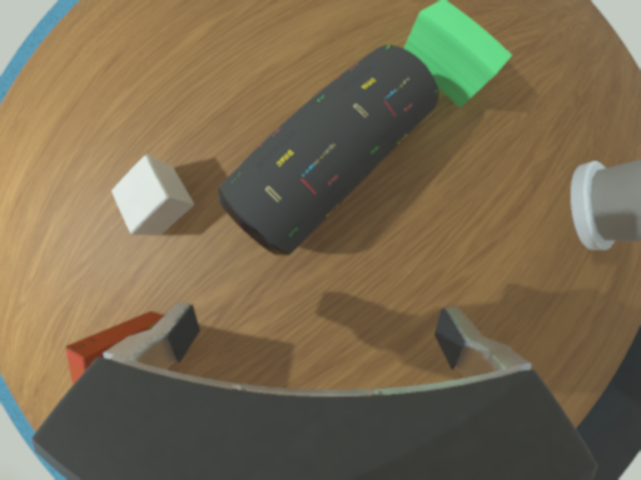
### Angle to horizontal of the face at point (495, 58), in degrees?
0 deg

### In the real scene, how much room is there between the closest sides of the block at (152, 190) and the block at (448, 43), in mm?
192 millimeters

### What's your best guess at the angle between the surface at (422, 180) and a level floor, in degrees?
0 deg

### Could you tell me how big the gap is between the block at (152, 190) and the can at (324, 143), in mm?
31 millimeters

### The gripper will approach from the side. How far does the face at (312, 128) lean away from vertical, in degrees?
77 deg

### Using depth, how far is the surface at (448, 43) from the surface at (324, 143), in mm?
117 millimeters

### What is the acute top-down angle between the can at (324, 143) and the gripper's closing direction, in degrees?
46 deg

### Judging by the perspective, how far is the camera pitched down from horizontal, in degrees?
90 deg

